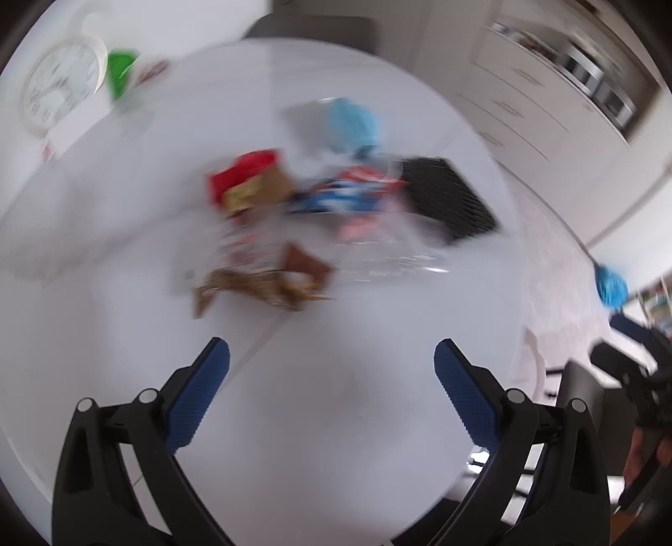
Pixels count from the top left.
<question>which is nearer, the red packet at (243, 177) or the crumpled brown wrapper at (261, 286)</question>
<answer>crumpled brown wrapper</answer>
<question>which is nearer, the surface at (541, 249) or the round white table at (336, 403)</question>
<answer>round white table at (336, 403)</answer>
<question>which is nearer, the surface at (535, 232) or the surface at (414, 465)</question>
<answer>surface at (414, 465)</answer>
<question>Distance of the red packet at (243, 177) relative to the surface at (381, 455) in centimeters? Round it. Digits only.</question>
<answer>30</answer>
<question>distance from camera to the surface at (224, 458) in centimeters? Round it. Digits only.</question>
<answer>17</answer>
<question>camera to the surface at (381, 455) distance pls
Give it in centimeters. Round it. Digits only.</question>
<answer>18</answer>
<question>From where this photo was taken, how far away is the surface at (374, 347) in centimeters? Round it. Digits only.</question>
<answer>23</answer>
